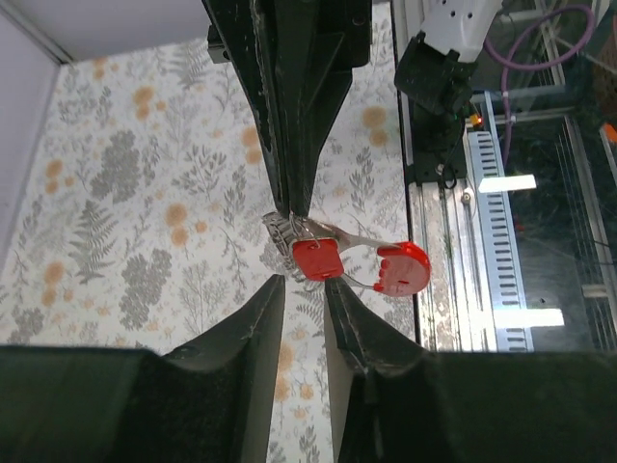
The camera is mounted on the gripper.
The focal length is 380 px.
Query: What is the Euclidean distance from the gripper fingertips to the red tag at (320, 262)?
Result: 2.8 cm
